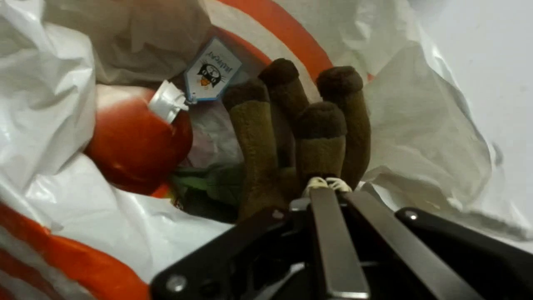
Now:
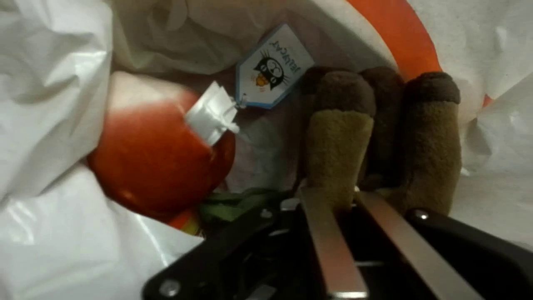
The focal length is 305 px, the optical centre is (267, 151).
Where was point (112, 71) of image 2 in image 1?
[96, 82]
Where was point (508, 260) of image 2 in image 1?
on the gripper
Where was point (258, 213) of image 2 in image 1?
on the gripper
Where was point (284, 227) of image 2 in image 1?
on the gripper
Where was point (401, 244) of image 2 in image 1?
on the gripper
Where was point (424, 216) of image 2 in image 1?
on the gripper
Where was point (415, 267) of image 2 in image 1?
on the gripper
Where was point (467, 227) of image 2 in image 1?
on the gripper
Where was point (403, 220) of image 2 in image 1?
on the gripper
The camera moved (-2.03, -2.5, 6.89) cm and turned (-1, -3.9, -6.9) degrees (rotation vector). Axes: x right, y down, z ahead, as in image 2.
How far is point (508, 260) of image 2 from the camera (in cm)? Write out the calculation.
In image 1: it moves with the camera, so can't triangulate
Depth by eye ≈ 9.6 cm
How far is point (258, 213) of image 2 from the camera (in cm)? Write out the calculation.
In image 1: it moves with the camera, so can't triangulate
Depth by eye ≈ 11.7 cm
